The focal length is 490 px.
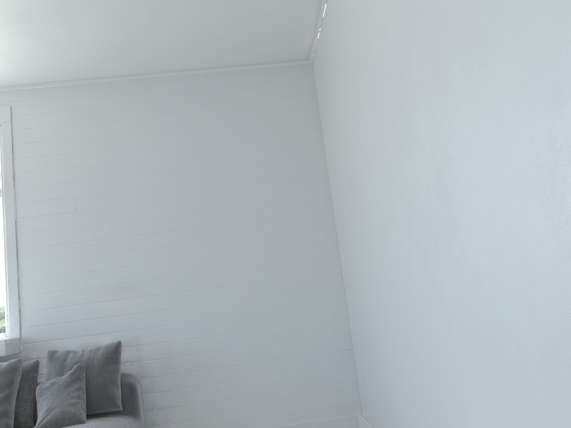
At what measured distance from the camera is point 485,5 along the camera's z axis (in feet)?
5.41

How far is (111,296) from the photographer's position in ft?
15.3

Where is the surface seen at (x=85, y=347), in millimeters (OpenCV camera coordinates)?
(-1852, 1154, 4581)

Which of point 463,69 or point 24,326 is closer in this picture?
point 463,69

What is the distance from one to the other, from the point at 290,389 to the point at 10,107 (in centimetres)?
388

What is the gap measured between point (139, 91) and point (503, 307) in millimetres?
4281

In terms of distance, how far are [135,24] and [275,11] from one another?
3.87 feet

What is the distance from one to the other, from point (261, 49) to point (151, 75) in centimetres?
116

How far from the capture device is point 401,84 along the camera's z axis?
8.37 feet

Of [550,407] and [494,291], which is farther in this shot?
[494,291]

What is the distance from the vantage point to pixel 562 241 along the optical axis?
4.56 feet

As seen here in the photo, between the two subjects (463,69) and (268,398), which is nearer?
(463,69)

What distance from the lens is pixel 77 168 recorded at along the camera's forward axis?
484 cm

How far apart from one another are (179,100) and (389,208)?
2883mm

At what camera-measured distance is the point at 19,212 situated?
474 cm

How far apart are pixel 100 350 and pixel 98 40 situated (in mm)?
2676

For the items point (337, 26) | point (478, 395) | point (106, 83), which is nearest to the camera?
point (478, 395)

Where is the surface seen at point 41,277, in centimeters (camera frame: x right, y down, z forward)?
(-230, 51, 466)

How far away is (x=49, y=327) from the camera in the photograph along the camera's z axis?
4.59 meters

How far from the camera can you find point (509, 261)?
5.52 feet

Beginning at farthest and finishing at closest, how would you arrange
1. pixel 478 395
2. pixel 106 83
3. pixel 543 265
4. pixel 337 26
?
1. pixel 106 83
2. pixel 337 26
3. pixel 478 395
4. pixel 543 265

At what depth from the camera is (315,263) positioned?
15.9 ft

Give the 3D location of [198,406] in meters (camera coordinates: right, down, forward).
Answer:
(-0.80, 1.69, 4.56)
